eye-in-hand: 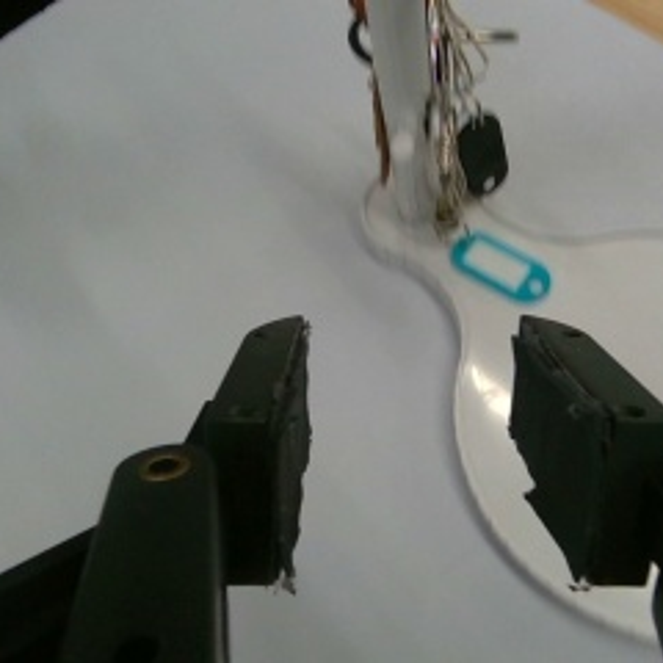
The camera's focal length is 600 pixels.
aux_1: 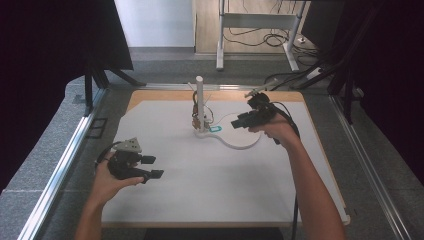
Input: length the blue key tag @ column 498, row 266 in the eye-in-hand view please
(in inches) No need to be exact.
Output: 2 inches
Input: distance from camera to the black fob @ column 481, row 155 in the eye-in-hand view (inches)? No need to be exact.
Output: 11 inches
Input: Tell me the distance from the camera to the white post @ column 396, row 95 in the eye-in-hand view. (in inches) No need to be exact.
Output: 9 inches
